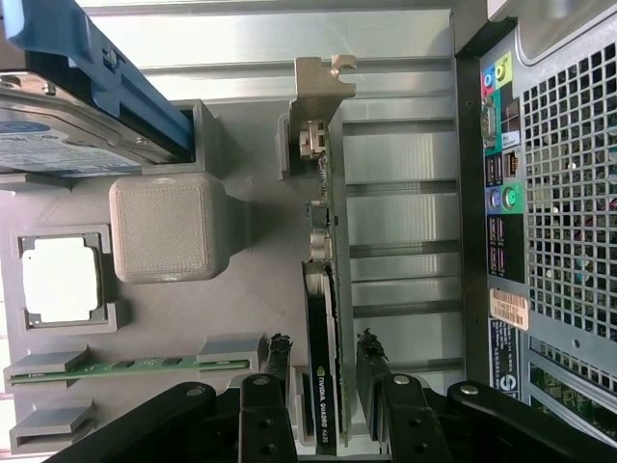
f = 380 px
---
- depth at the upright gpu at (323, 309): 16.6cm.
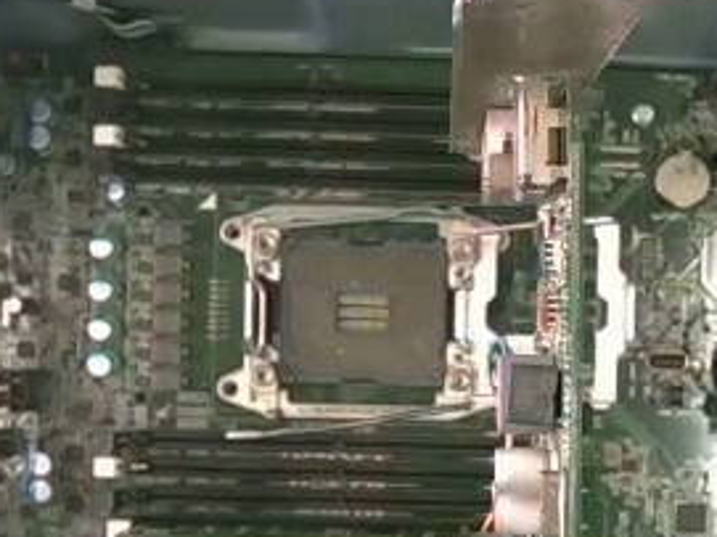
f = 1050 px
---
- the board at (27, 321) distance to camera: 38.6cm.
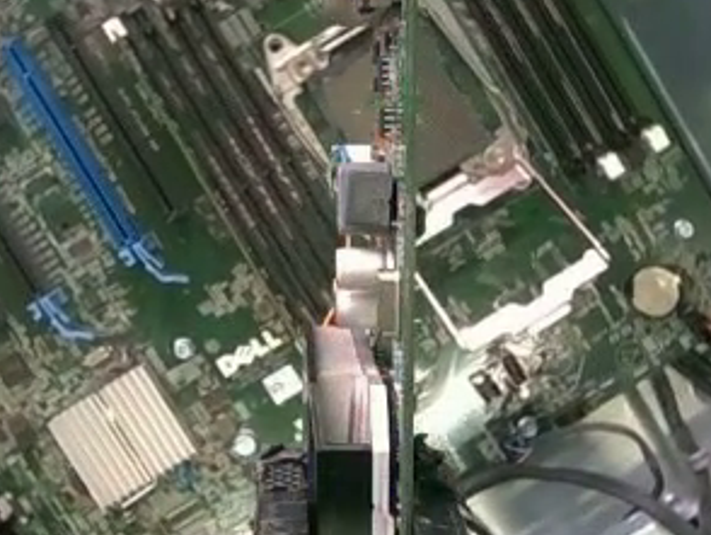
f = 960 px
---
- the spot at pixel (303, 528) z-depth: 12.9cm.
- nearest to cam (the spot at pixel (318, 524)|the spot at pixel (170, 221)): The spot at pixel (318, 524).
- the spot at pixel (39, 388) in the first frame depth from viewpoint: 21.5cm.
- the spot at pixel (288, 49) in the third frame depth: 36.6cm.
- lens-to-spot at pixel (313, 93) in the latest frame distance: 36.9cm.
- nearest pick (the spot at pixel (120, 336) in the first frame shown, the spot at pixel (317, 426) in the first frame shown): The spot at pixel (317, 426) in the first frame shown.
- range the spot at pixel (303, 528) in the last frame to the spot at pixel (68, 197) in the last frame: 26.7cm.
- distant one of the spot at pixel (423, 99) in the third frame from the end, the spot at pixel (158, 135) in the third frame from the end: The spot at pixel (423, 99) in the third frame from the end.
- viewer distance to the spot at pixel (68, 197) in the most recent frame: 36.6cm.
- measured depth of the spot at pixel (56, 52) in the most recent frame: 36.0cm.
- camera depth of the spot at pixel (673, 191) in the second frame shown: 36.8cm.
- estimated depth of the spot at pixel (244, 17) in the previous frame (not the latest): 36.3cm.
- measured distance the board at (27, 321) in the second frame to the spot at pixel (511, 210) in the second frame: 17.7cm.
